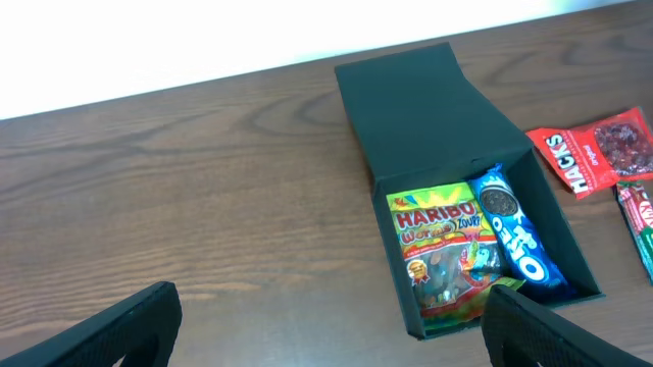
To drag the Oreo packet at (534, 268) toward the centre of the photo, which way should it be pulled, left or right?
Left
Would a person facing the camera need to reach to their right to get the box at (436, 136)?
No
From the camera's view, if the gripper moved a little rightward, would the space between it and the Oreo packet at (534, 268) get smaller or larger?
Smaller
